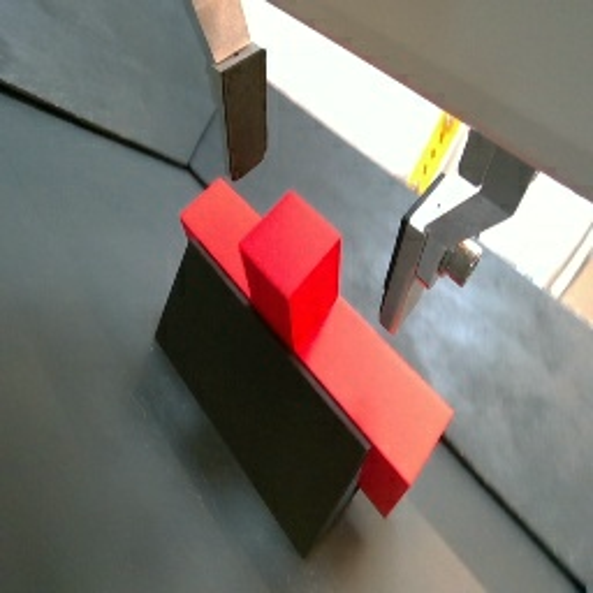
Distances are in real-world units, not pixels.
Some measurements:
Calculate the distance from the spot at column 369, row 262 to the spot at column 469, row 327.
12.2cm
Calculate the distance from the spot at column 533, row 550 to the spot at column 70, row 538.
33.7cm
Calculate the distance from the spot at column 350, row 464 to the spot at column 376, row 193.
38.5cm
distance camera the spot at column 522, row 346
37.8cm
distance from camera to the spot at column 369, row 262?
43.6cm
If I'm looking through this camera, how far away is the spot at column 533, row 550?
29.3cm
